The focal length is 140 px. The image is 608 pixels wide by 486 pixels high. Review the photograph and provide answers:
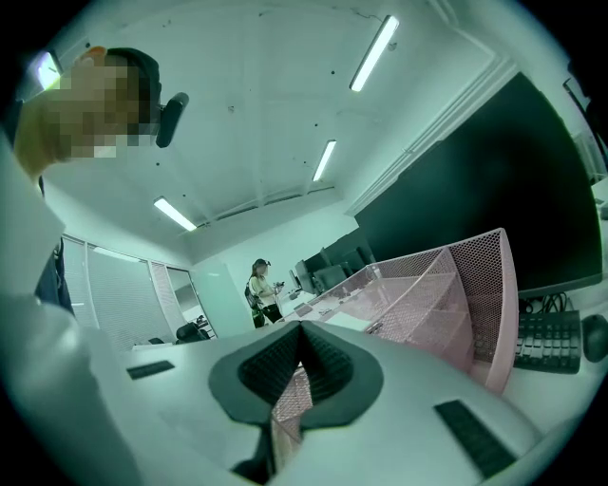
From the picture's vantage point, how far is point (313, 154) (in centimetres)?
307.8

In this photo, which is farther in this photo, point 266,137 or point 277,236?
point 277,236

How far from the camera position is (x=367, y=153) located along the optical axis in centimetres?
300.7

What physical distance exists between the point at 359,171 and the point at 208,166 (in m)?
3.534

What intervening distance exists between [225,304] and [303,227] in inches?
108.39

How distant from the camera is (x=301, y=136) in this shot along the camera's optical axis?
243.1cm

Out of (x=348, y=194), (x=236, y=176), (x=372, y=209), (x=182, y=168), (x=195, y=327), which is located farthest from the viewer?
(x=348, y=194)

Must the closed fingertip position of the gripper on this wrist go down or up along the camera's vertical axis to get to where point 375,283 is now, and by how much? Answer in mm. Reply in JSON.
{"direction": "down", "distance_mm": 52}

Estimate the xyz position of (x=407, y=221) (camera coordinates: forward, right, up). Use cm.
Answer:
(27.6, 22.6, 4.9)

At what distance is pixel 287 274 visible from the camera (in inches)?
136.83

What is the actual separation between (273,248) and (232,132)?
8.586 feet

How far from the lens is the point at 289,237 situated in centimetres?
374.1

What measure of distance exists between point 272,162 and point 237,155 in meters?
0.760

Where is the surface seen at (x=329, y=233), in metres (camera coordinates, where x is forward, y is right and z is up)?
(4.013, 0.692, 0.301)

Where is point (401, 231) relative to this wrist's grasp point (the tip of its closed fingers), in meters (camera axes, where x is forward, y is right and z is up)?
(0.191, 0.233, 0.082)

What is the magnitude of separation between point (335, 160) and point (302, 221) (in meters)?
1.962

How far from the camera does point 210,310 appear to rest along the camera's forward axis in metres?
2.751

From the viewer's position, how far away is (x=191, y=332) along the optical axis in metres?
1.373

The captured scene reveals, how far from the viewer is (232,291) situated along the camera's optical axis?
3.050 metres

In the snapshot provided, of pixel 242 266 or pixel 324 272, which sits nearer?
pixel 324 272

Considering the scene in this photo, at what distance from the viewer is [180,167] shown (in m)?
1.800

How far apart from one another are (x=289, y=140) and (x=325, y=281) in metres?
2.619

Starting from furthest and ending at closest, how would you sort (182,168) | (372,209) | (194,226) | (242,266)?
(242,266) > (194,226) > (182,168) > (372,209)

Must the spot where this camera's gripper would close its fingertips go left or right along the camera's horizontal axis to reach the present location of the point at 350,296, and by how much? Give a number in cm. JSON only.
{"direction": "right", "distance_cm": 12.1}

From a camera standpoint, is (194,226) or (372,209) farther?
(194,226)

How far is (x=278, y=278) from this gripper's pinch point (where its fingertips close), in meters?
3.453

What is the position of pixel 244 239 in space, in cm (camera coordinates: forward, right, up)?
(348.3, -152.7, 10.1)
